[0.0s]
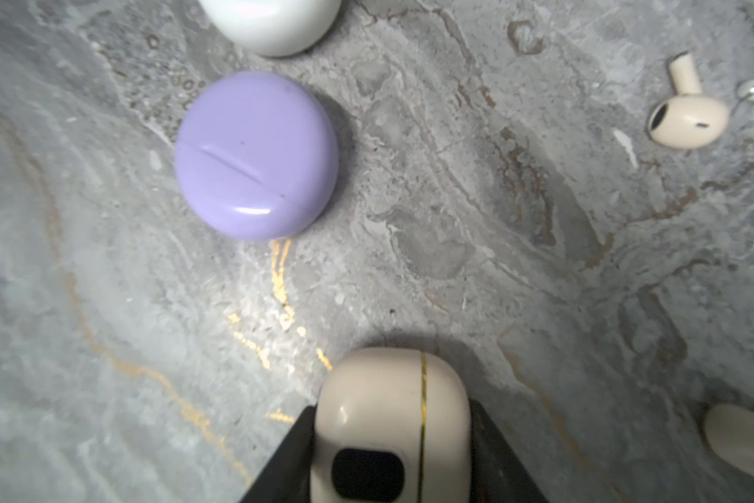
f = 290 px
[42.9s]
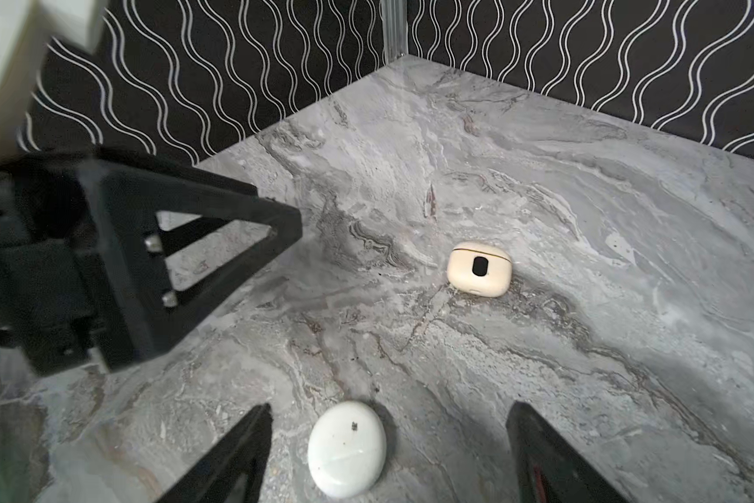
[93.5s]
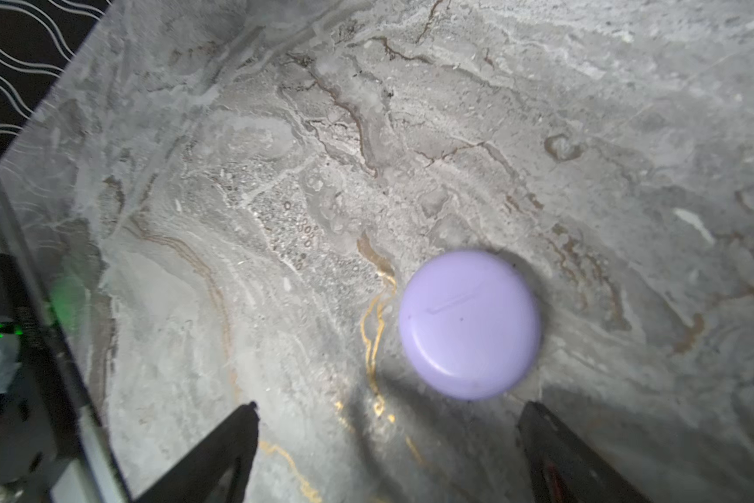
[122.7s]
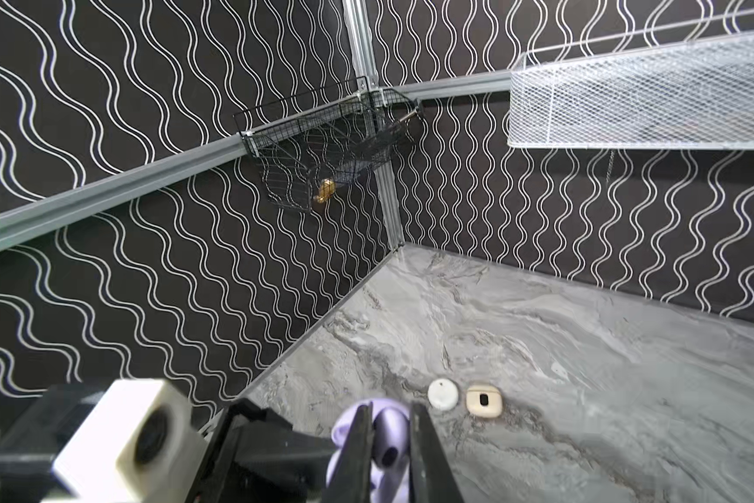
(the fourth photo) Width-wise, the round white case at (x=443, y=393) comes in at 0.05 m.
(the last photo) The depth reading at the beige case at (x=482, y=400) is 0.46 m.
